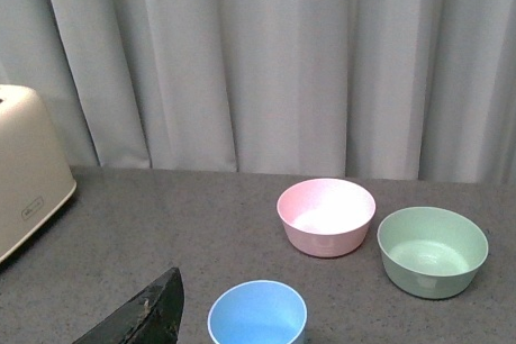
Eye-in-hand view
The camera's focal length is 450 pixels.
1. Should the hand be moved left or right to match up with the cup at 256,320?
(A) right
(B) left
B
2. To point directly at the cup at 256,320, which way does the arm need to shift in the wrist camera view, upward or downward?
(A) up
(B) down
B
